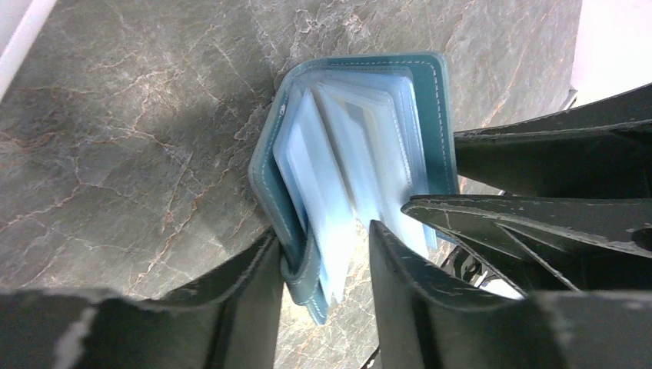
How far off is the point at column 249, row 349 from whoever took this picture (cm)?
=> 7.3 centimeters
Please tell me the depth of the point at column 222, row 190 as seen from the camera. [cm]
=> 15.5 centimeters
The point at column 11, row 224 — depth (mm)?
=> 106 millimeters
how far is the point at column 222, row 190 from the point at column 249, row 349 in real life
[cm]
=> 9.4 centimeters
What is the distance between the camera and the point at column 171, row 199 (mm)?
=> 139 millimeters
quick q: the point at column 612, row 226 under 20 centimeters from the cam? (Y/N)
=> Y
